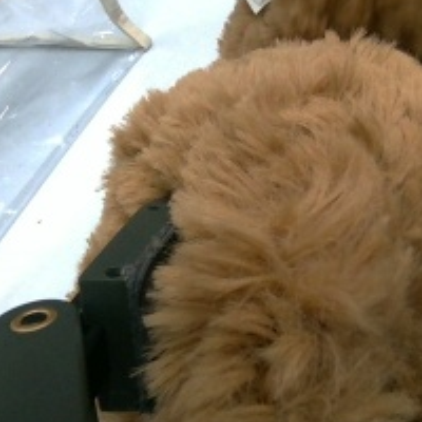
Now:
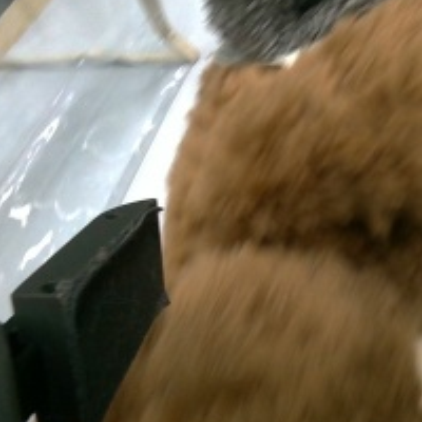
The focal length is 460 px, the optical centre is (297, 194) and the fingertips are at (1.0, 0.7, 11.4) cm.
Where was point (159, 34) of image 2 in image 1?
[111, 17]
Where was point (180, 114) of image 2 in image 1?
[123, 100]
